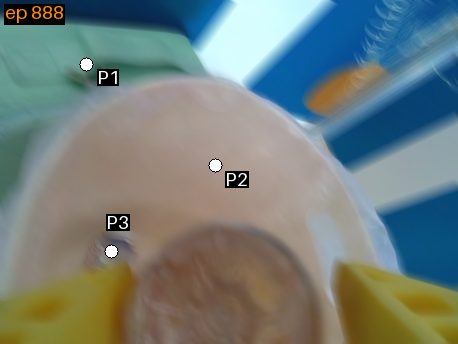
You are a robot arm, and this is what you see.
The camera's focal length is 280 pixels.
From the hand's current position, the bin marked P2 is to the left.
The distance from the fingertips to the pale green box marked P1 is 211 mm.
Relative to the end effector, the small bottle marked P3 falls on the left.
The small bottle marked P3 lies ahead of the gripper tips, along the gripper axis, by 207 mm.
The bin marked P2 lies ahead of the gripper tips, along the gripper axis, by 207 mm.
